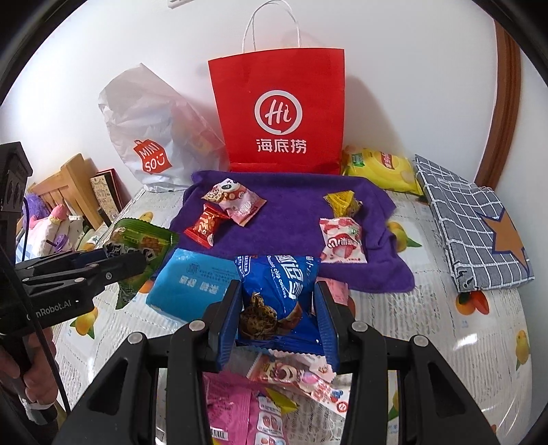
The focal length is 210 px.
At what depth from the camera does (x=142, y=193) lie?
1.548ft

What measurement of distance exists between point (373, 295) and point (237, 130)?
359 millimetres

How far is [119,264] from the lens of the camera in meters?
0.120

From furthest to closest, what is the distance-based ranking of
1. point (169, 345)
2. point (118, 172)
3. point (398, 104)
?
point (118, 172) > point (398, 104) > point (169, 345)

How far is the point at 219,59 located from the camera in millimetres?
253

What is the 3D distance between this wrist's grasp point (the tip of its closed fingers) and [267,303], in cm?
2.5

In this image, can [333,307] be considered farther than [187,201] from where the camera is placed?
No

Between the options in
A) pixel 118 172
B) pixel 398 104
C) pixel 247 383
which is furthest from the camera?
pixel 118 172

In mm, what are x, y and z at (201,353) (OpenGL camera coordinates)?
(-29, -45, -66)

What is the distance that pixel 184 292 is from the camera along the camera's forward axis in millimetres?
204

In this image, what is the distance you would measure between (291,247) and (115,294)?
30.8 centimetres

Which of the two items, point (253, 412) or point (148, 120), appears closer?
point (253, 412)

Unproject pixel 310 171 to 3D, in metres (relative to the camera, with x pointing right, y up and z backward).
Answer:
(0.060, 0.118, -0.389)

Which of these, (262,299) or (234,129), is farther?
(234,129)

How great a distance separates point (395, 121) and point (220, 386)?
0.568 m

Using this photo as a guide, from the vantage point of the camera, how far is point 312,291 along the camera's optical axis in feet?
0.367

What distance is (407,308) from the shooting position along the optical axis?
0.739ft

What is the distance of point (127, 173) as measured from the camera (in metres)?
0.627

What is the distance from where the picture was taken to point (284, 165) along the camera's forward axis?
0.395 metres

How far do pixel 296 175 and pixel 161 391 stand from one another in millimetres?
407

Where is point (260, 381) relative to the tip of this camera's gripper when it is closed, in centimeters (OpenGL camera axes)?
(-1.9, -11.1, -4.1)

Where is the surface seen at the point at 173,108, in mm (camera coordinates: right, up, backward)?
(-203, 240, -319)

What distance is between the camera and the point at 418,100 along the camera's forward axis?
334mm

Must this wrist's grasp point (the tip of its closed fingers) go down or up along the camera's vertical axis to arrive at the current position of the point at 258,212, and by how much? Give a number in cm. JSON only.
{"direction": "up", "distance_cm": 7.3}

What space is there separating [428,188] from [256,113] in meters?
0.348

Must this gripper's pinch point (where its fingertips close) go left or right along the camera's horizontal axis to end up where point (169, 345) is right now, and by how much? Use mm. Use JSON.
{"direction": "left", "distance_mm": 41}

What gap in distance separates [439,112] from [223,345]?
0.590m
